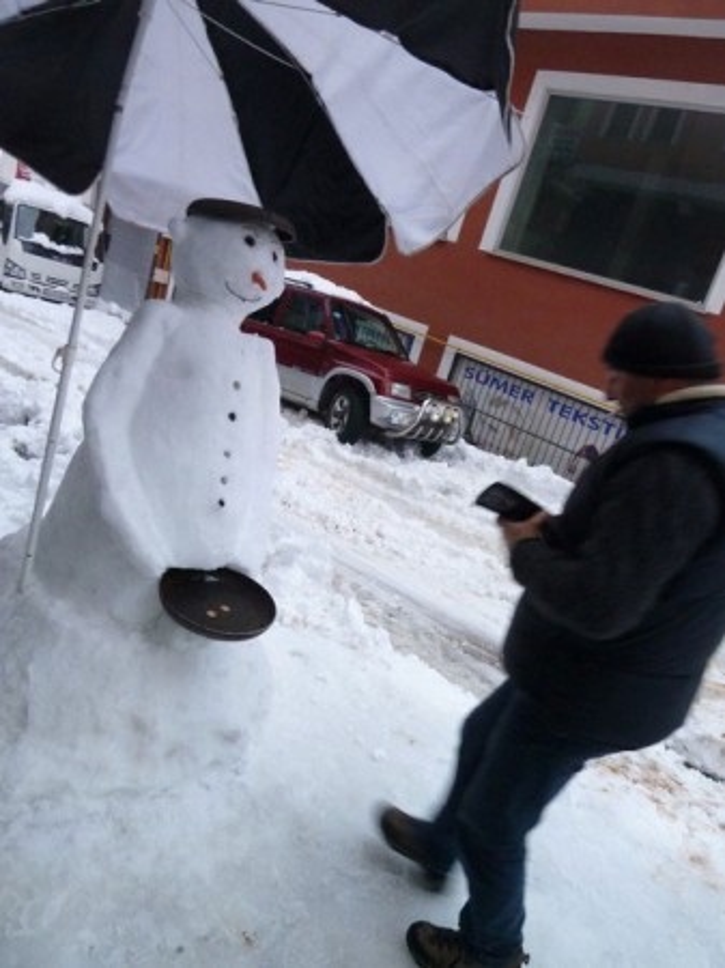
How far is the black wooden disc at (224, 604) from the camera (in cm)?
230.3
